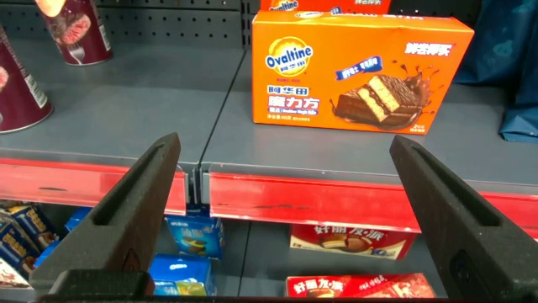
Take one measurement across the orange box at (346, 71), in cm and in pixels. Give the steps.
Physical size: about 17.4 cm
Edges: (253, 67), (452, 76)
Size in pixels = sqrt((452 - 253)^2 + (76 - 67)^2) = 199 px
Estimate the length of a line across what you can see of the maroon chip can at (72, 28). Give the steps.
Physical size: about 6.7 cm
Edges: (53, 37), (99, 17)
Size in pixels = sqrt((99 - 53)^2 + (37 - 17)^2) = 50 px
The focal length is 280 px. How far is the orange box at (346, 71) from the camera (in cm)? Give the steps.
Distance from the camera = focal length * physical size / size in pixels = 280 * 17.4 / 199 = 24.5 cm
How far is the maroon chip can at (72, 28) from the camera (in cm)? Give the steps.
Distance from the camera = focal length * physical size / size in pixels = 280 * 6.7 / 50 = 37.5 cm
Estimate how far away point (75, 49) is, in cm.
38.5
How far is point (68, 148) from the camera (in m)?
0.26
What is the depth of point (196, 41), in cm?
46.1
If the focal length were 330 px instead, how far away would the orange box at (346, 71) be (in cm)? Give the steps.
Distance from the camera = focal length * physical size / size in pixels = 330 * 17.4 / 199 = 28.9 cm
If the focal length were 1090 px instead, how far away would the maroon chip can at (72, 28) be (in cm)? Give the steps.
Distance from the camera = focal length * physical size / size in pixels = 1090 * 6.7 / 50 = 146.1 cm
